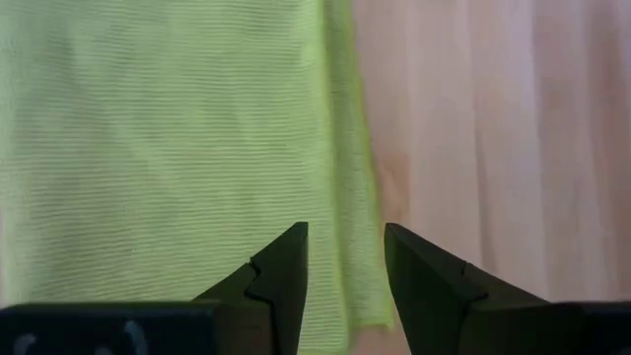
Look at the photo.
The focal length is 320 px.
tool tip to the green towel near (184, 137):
8.6 centimetres
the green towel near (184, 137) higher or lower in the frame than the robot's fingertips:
higher
